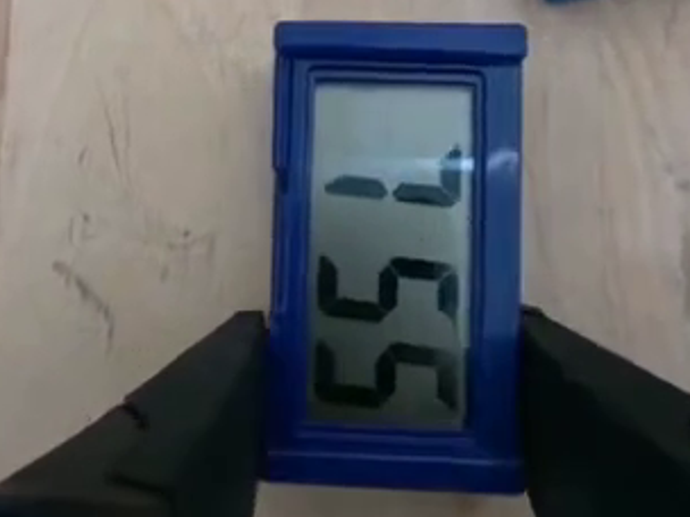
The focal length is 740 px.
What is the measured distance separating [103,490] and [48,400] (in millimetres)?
46

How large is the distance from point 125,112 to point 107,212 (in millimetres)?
14

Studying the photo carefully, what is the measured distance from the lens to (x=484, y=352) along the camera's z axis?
0.09 metres

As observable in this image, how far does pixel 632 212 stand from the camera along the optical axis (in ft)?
0.33

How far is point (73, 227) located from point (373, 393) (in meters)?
0.04

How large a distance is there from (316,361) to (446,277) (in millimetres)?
20

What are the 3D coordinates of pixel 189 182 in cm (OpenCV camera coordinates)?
(-2.1, -1.0, 9.8)

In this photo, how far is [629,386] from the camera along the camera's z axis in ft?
0.26

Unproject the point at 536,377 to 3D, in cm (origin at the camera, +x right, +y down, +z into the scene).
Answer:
(2.3, 1.4, 9.0)

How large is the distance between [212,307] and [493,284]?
0.04m

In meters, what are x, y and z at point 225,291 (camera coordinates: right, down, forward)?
(-0.016, 0.004, 0.098)

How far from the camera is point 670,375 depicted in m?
0.10

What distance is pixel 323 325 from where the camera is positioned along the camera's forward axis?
0.308 ft

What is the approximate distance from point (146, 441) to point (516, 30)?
0.06 m

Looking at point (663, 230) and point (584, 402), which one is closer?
point (584, 402)

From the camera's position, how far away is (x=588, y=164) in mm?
101

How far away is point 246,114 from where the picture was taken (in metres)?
0.10

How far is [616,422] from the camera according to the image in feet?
0.24

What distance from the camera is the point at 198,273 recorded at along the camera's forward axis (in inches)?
3.86
